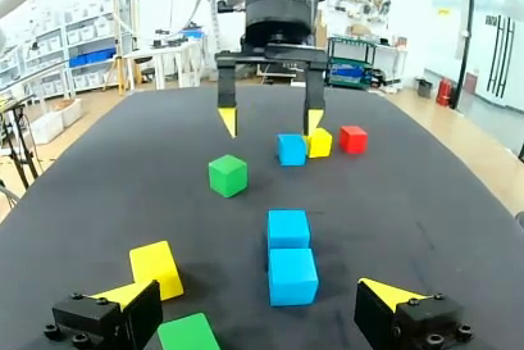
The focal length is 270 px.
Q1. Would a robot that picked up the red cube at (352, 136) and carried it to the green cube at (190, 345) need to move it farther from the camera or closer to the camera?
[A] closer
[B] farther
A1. [A] closer

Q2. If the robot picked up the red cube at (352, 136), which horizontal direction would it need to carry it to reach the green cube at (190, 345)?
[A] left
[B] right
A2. [A] left

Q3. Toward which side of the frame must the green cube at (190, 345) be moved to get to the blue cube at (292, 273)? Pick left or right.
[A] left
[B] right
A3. [B] right

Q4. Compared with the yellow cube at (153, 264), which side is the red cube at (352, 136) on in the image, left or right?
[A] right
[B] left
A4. [A] right

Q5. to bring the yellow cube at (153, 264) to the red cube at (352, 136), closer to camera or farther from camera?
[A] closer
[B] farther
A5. [B] farther

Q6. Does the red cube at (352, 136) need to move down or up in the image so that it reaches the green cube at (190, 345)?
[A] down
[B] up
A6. [A] down

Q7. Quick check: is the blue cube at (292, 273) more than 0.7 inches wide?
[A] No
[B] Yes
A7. [B] Yes

